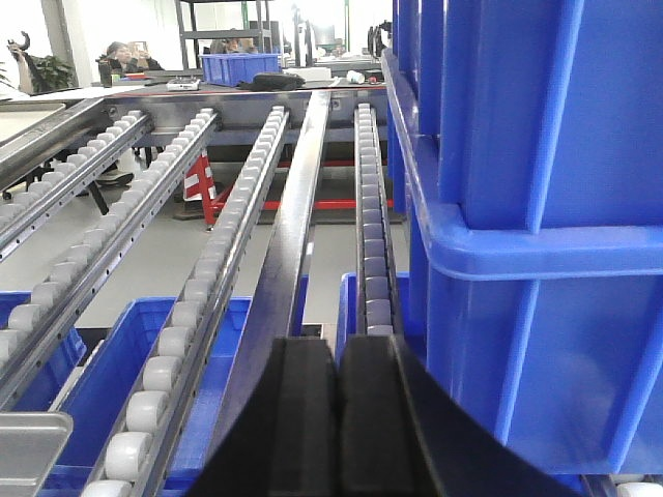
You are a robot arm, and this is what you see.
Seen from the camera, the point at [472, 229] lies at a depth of 23.3 cm.
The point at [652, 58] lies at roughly 20.0 cm from the camera.
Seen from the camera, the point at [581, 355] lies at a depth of 25.6 cm.
